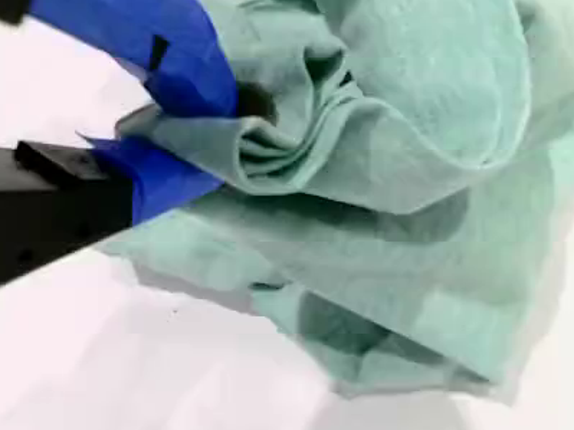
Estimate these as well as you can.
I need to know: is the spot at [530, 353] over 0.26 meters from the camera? No.
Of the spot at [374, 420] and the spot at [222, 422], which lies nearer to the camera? The spot at [374, 420].
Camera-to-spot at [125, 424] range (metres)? Approx. 0.226 meters.
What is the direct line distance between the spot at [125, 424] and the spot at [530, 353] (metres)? Approx. 0.144 meters.
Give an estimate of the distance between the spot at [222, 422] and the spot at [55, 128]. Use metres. Approx. 0.159 meters.
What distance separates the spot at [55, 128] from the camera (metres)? Approx. 0.275 meters.
